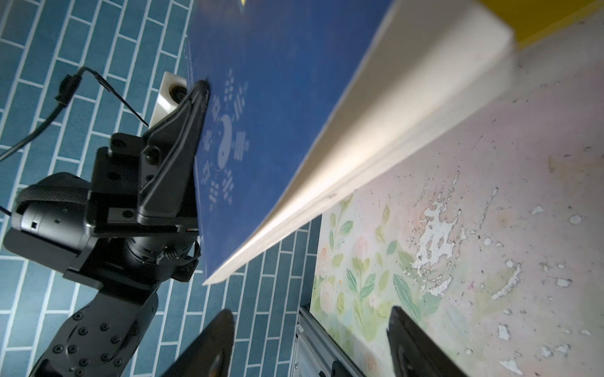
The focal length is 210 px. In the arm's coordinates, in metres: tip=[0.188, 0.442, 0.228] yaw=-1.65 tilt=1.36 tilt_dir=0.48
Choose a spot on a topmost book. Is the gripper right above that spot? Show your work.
Topmost book: pixel (340, 83)
Where the gripper would land: (561, 321)
Gap right in the picture ~ 0.076 m (measured in the arm's xy plane; from this camera angle, the point appears left of the landing spot)
Gap up in the picture ~ 0.039 m
Picture right, in the arm's axes = (cos(yaw), sin(yaw)) = (cos(-1.65), sin(-1.65)) = (-0.079, -0.997)
Picture up, in the arm's axes = (-sin(yaw), cos(yaw)) = (0.997, -0.079)
Move = gap right * picture right + gap up * picture up = 0.076 * (-0.079, -0.997) + 0.039 * (0.997, -0.079) = (0.033, -0.079) m
Goal = tip + move = (0.188, 0.442) + (0.033, -0.079) = (0.221, 0.363) m
Distance to move = sqrt(0.033**2 + (-0.079)**2) = 0.086 m
Lined up (within 0.02 m)? 0.086 >= 0.02, so no
